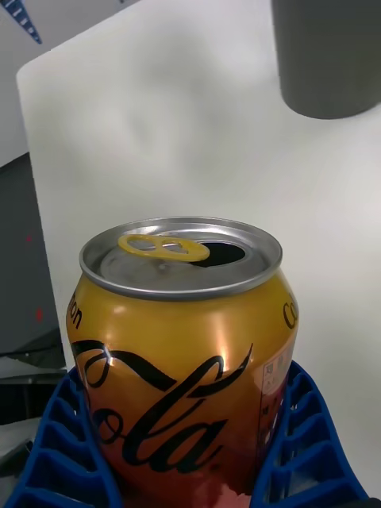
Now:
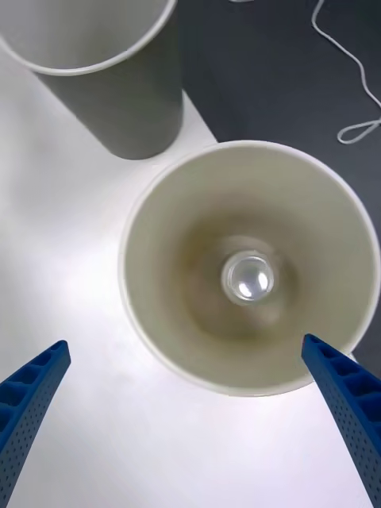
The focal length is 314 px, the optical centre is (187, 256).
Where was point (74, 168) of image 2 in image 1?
[254, 137]
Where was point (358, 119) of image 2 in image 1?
out of view
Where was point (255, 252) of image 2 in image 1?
out of view
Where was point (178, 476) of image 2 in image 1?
out of view
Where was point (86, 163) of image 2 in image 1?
[268, 131]
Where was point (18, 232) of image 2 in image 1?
[189, 200]
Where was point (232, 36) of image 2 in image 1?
out of view
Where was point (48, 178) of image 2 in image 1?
[224, 148]
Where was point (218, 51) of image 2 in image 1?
out of view
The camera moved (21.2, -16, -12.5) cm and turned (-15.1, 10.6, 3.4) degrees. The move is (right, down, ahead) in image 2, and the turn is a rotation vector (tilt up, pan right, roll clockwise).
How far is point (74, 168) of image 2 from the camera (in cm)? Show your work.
Match in image 1: (254, 137)
Lens distortion: small
With the camera's turn undone = (254, 137) rotated by (15.1, -10.6, -3.4) degrees = (189, 30)
Shift in y = 30 − 168 = -138 px
Pixels from centre = 30 − 256 = -226 px
Depth = (focal length × move down − pixels from centre × move ahead) ÷ shift = (314 × (-16) − (-226) × (-12.5)) ÷ (-138) = (-5024 − 2825) ÷ (-138) = -7849 ÷ (-138) = 56.9 cm
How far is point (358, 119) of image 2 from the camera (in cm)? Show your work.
Match in image 1: out of view, so can't triangulate
Depth ≈ 57.5 cm
